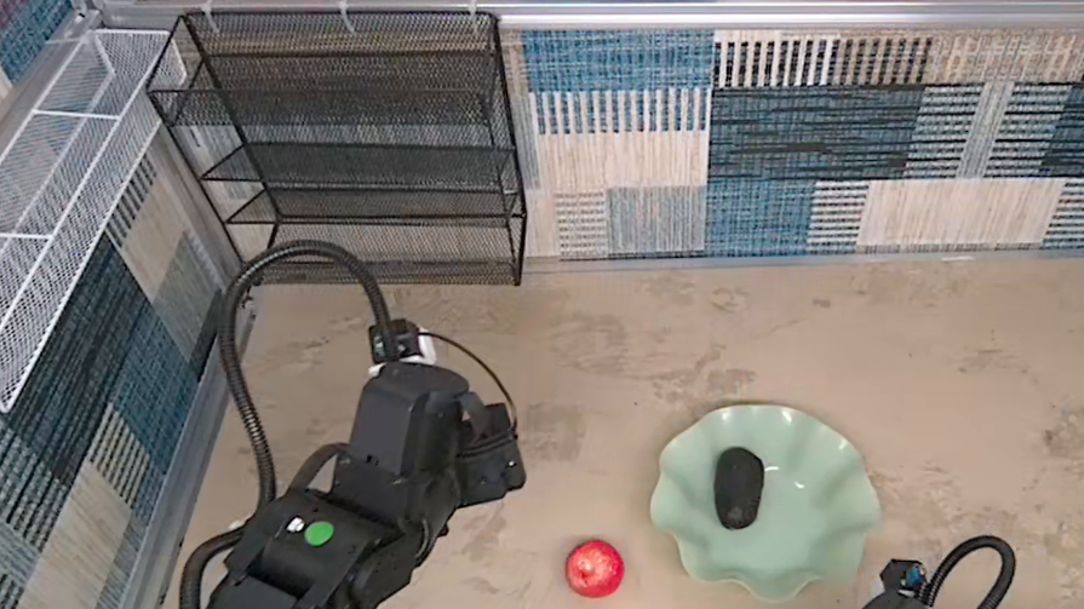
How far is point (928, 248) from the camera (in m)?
1.27
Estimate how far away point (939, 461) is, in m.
1.04
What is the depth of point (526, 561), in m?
0.96
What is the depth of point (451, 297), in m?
1.21
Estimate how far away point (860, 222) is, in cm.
123.8
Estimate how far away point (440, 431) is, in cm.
57.1
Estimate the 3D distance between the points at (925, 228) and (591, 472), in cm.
58.1
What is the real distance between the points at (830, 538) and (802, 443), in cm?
10.7
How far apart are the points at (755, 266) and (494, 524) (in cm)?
51.5
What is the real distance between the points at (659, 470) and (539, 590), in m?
0.17
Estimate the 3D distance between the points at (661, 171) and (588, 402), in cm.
31.3
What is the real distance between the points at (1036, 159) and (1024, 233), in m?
0.12
